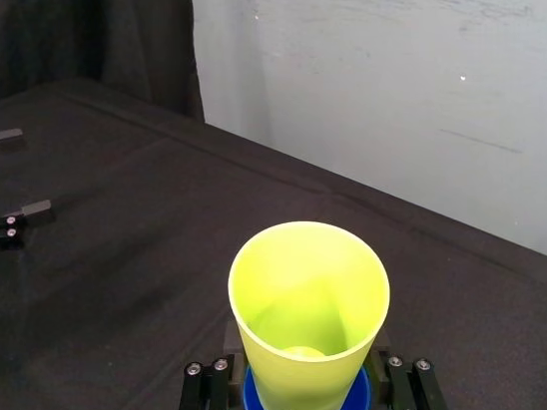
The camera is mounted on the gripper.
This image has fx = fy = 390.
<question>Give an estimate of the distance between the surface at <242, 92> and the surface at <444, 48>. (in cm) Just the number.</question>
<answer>46.0</answer>
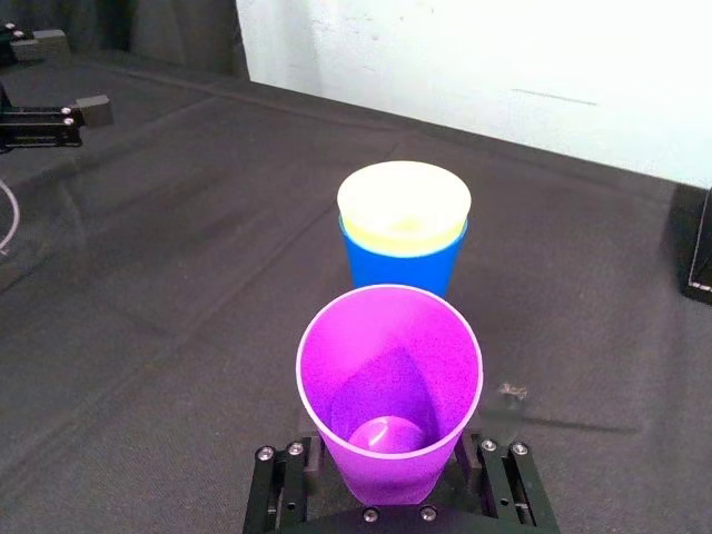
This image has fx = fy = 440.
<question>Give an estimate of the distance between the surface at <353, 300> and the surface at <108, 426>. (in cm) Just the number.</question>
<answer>16.3</answer>
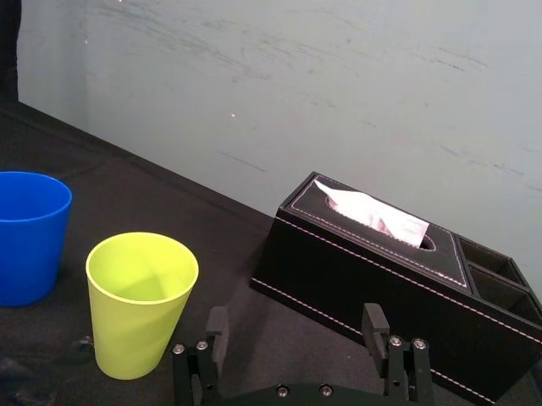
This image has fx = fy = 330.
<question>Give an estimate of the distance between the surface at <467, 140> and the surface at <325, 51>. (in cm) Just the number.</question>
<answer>29.8</answer>
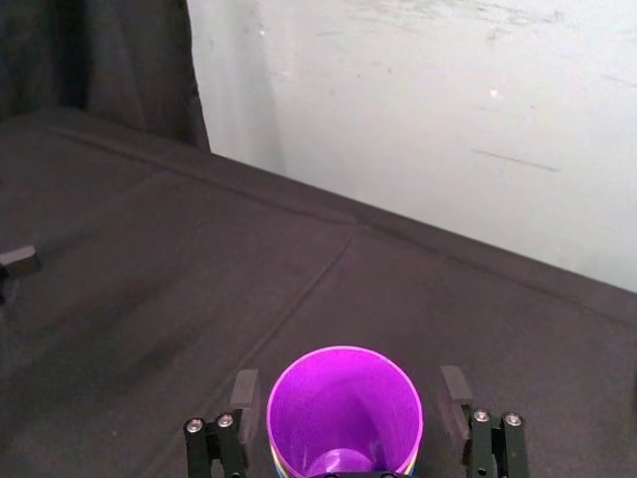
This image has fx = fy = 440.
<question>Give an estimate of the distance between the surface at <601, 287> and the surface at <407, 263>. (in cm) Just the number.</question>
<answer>16.2</answer>
